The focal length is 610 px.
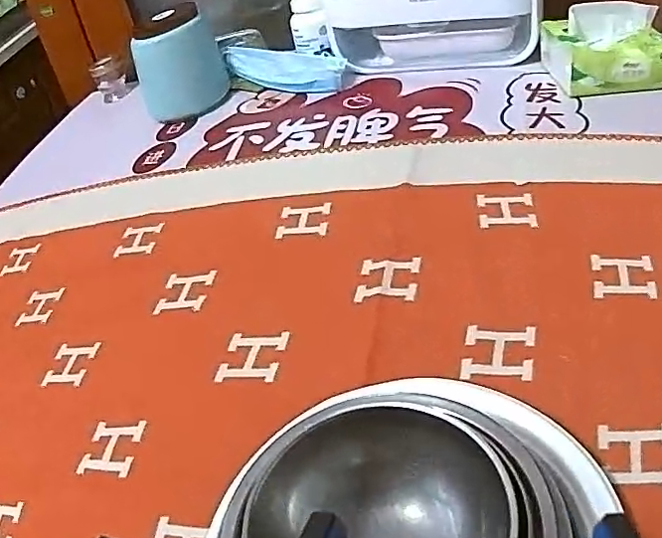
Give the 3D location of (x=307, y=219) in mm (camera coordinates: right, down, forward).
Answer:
(-21, -44, 535)

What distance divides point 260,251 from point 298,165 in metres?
0.128

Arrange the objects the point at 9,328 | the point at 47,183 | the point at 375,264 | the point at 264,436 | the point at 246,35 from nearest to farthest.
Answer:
the point at 264,436, the point at 375,264, the point at 9,328, the point at 47,183, the point at 246,35

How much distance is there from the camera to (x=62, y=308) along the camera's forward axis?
21.20 inches

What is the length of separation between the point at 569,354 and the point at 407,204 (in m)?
0.208

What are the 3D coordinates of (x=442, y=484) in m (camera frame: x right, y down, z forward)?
(0.044, 0.087, 0.231)

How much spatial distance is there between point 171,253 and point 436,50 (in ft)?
1.272

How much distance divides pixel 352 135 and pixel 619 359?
37.7 cm

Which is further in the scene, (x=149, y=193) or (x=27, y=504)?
(x=149, y=193)

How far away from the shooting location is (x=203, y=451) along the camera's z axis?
0.380 m

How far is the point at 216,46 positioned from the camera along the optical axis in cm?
75.4

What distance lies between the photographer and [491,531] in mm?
210

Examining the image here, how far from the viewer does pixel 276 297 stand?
469 millimetres

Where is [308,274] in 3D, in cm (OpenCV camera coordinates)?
(-1.8, 0.4, 48.0)

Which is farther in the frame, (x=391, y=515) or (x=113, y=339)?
(x=113, y=339)

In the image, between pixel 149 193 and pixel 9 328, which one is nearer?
pixel 9 328

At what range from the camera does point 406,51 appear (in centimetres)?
70.3

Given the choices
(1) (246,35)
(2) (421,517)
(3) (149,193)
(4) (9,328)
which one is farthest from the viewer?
(1) (246,35)

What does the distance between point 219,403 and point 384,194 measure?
0.237 metres

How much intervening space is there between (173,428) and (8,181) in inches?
24.22

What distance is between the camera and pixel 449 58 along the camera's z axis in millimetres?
698

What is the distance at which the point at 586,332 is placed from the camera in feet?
1.219

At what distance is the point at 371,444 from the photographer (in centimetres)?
24.9
